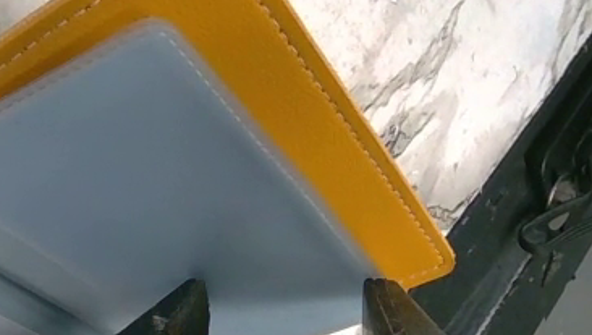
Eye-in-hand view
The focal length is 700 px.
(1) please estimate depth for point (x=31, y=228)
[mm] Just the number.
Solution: 132
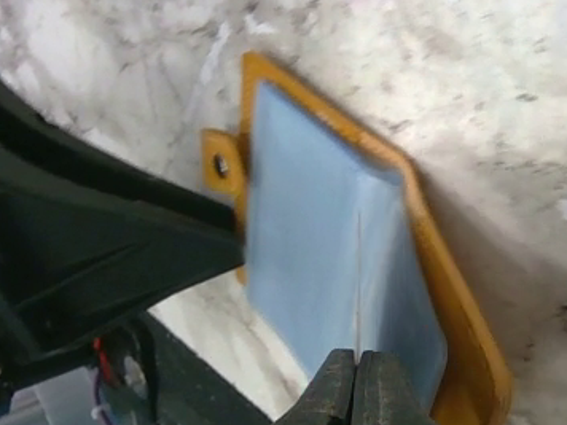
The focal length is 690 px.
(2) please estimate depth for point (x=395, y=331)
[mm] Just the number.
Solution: 187
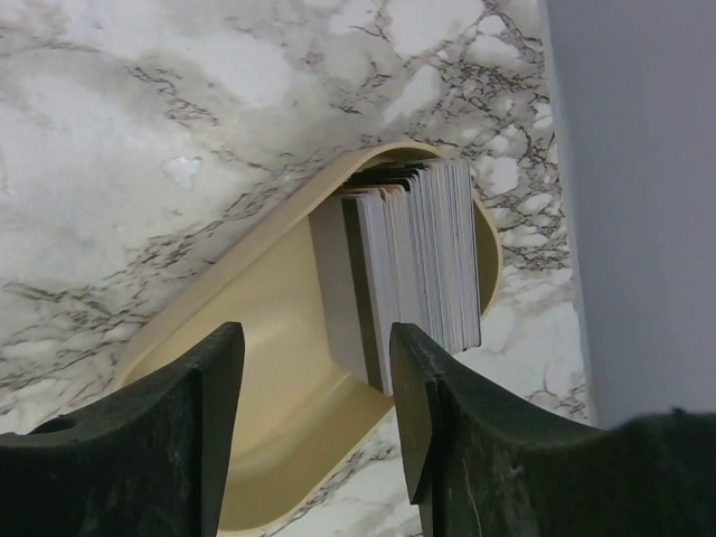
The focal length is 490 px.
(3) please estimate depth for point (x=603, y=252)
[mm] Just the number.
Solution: 342
